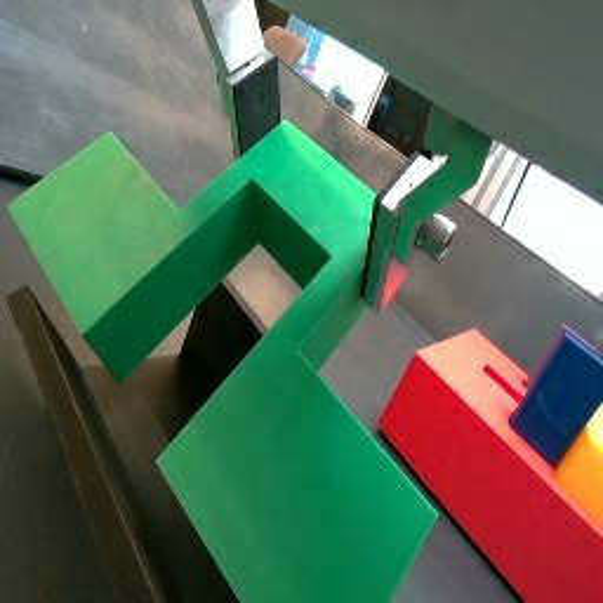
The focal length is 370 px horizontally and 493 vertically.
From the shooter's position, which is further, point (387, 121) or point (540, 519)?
point (387, 121)

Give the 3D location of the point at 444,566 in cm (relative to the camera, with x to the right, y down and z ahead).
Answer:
(8.2, 10.9, 20.0)

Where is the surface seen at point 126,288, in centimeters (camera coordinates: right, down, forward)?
(-5.7, -0.3, 12.5)

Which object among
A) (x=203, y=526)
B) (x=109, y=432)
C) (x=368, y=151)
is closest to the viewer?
(x=203, y=526)

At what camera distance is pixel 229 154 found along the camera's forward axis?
401 mm

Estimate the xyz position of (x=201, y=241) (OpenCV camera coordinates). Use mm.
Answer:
(-36, -17, 140)

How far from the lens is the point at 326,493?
0.316 feet

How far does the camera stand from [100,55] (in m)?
0.293

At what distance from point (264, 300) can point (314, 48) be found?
2.859 metres

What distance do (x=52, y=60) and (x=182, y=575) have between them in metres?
0.282

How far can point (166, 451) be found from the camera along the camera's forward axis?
0.333ft

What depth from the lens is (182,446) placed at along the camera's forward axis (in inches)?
4.01

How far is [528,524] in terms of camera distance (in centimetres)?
20.8

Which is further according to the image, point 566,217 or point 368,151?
point 566,217

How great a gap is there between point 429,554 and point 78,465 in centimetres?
18.3

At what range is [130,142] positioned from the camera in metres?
0.303

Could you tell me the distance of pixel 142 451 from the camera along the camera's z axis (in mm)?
142

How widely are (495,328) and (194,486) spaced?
496 millimetres

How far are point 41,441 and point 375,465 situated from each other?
118 millimetres

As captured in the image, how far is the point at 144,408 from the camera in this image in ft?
0.514

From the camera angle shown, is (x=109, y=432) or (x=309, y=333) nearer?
(x=309, y=333)

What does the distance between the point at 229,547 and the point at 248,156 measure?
109 millimetres

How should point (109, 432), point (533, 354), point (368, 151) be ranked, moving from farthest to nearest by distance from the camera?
point (368, 151) > point (533, 354) > point (109, 432)
